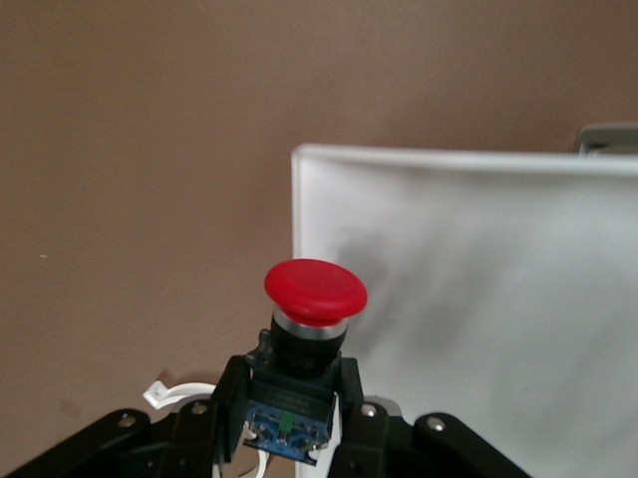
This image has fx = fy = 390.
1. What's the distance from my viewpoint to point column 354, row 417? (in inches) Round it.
Approximately 4 inches.
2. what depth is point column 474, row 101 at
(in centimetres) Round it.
Approximately 32 centimetres.
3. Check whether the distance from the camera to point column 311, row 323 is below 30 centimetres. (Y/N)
Y.
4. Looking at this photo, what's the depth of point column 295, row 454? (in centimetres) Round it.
Approximately 16 centimetres.
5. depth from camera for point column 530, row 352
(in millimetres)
Approximately 220 millimetres.
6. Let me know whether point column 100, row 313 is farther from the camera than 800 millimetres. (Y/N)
N.
